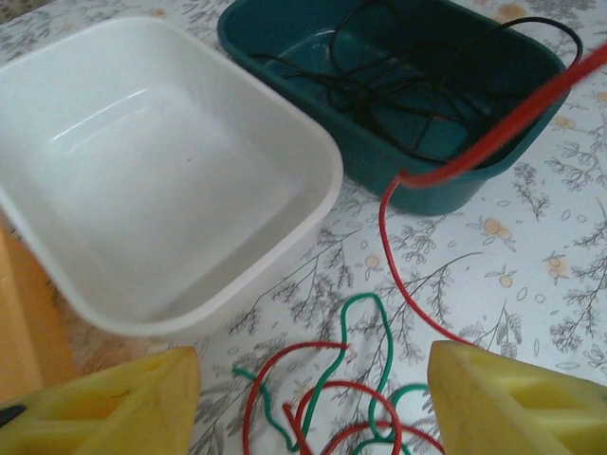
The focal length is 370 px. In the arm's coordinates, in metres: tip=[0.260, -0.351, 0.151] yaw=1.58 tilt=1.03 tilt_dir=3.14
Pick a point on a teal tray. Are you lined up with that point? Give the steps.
Teal tray: at (375, 174)
Where the gripper would land if lowered vertically: (310, 419)
Gap right in the picture ≈ 0.045 m
Gap up in the picture ≈ 0.144 m
Picture right, in the arm's axes = (cos(yaw), sin(yaw)) = (cos(1.58), sin(1.58)) = (-0.009, 1.000)
Picture up, in the arm's axes = (-sin(yaw), cos(yaw)) = (-1.000, -0.009)
Move = gap right × picture right + gap up × picture up = 0.045 × (-0.009, 1.000) + 0.144 × (-1.000, -0.009) = (-0.144, 0.044) m
Target = tip + move = (0.260, -0.351) + (-0.144, 0.044) = (0.116, -0.307) m
Distance to move = √((-0.144)² + 0.044²) = 0.151 m
Lined up (within 0.02 m)? 0.151 ≥ 0.02, so no
